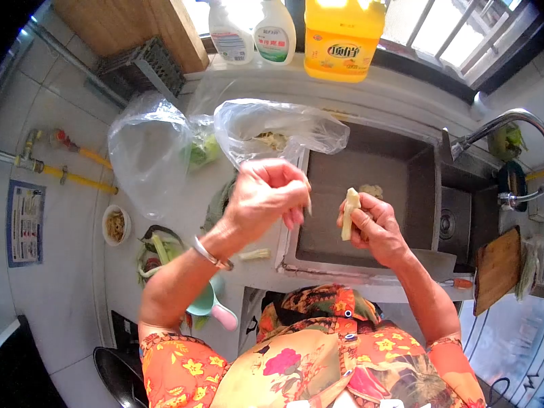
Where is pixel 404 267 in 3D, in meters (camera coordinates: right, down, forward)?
(0.186, 0.089, 0.244)

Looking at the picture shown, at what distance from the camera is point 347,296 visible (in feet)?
1.22

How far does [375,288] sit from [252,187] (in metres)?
0.42

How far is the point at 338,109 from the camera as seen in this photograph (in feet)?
1.69

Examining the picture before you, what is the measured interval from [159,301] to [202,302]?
0.582 feet

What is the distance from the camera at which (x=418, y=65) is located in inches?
16.34

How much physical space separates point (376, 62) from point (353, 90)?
14.5cm

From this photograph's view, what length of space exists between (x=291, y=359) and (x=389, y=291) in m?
0.38

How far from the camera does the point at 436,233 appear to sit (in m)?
0.43

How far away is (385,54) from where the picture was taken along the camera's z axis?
452mm

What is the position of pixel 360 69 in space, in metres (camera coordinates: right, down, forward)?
(0.180, -0.290, 0.351)

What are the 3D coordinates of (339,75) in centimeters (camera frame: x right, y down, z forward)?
(14.3, -28.9, 38.6)

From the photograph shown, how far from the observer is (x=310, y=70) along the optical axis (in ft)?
1.32

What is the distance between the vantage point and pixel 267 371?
0.18 m

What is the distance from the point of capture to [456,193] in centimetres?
58.4

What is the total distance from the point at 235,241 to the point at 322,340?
6.72 inches

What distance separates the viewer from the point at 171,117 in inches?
13.39

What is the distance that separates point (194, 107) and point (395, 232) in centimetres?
53.1
